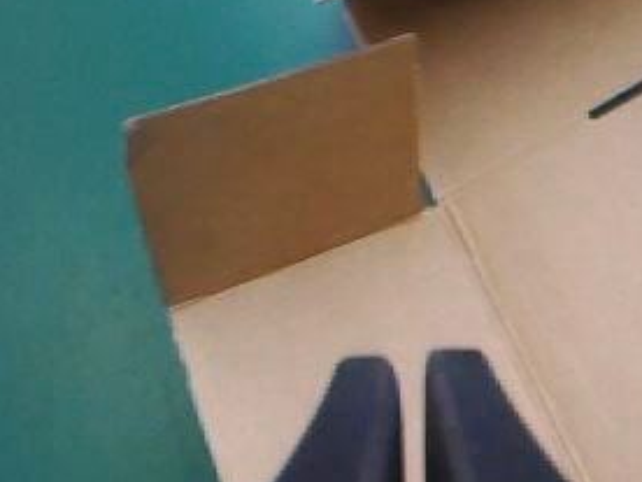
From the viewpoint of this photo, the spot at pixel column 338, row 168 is 376 millimeters away.
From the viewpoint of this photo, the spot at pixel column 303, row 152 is 366 millimeters away.
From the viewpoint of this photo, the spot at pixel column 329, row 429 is 101 millimeters away.
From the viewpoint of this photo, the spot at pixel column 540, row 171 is 394 millimeters away.
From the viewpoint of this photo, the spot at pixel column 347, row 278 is 410 millimeters away.
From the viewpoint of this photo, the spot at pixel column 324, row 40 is 448 millimeters away.
